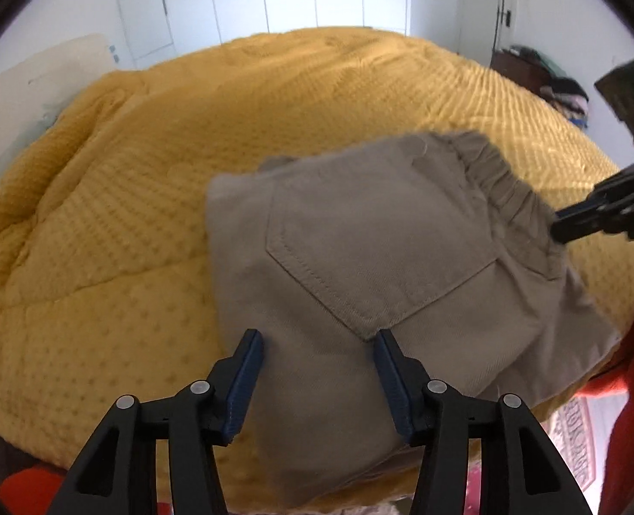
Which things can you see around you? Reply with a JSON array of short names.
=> ["folded garment", "bedspread", "pillow", "gripper jaws", "white door", "patterned rug"]
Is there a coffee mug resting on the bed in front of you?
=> No, there is no coffee mug on the bed.
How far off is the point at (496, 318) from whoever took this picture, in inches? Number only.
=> 4.8
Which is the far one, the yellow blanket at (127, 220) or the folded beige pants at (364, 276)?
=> yellow blanket
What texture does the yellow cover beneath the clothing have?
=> Quilted, with small dimples
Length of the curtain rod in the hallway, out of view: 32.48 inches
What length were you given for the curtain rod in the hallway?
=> The curtain rod in the hallway is 32.48 inches long.
